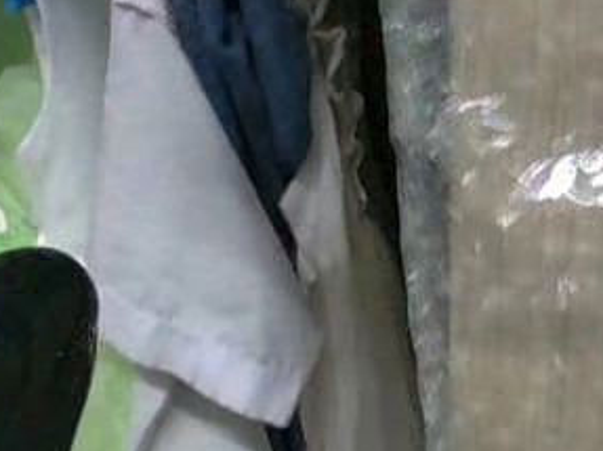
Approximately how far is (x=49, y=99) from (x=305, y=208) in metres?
0.146

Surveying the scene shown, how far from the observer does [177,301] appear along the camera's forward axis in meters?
0.375

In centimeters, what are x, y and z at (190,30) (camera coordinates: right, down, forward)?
(-4.2, -7.4, 32.8)

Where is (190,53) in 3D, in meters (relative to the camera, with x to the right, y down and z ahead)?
(-0.043, -0.066, 0.332)

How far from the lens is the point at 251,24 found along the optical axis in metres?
0.327

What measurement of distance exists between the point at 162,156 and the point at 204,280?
0.056 metres

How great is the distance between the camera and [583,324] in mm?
132

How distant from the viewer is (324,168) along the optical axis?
1.162ft

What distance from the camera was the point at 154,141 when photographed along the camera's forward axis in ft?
1.147

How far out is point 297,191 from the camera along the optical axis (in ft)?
1.174

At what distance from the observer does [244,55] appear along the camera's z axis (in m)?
0.332

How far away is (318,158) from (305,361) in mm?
95

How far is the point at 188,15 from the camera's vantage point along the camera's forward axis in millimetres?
325

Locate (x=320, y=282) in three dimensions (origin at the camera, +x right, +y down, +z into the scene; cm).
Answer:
(0.8, 2.5, 37.5)

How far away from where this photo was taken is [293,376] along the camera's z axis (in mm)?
383
